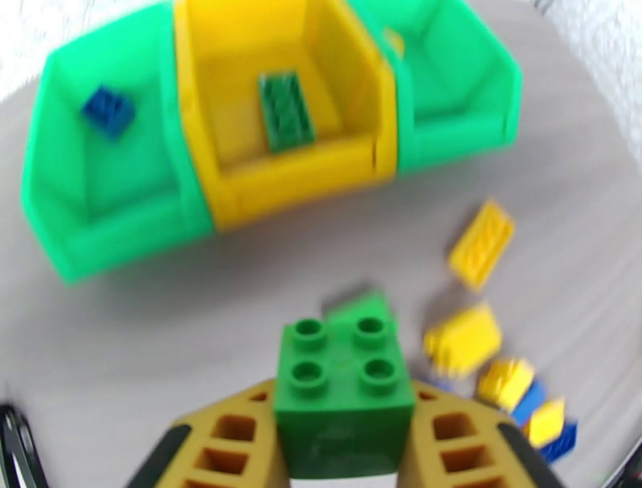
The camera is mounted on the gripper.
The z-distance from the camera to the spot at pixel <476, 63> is 0.242 m.
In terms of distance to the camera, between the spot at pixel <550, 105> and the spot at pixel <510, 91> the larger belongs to the spot at pixel <550, 105>.
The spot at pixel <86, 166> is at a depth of 0.213 m.
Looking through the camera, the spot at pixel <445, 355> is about 0.198 m away.
